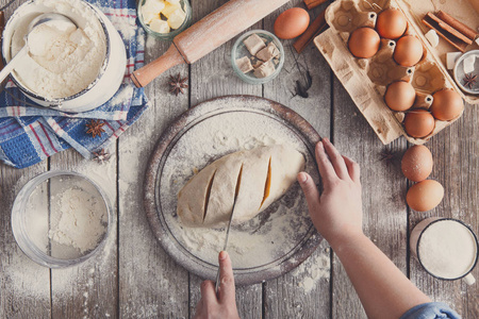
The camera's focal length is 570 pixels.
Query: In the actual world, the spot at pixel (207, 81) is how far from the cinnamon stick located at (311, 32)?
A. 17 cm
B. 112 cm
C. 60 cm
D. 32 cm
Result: A
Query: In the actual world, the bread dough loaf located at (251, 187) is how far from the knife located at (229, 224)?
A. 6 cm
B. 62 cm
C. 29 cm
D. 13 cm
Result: A
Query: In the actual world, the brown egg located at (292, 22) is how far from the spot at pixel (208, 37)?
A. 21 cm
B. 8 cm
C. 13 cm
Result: C
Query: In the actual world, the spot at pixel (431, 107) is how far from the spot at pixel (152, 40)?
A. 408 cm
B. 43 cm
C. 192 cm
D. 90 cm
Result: B
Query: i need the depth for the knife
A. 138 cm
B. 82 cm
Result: B
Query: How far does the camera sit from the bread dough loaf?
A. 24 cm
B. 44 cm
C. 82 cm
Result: C
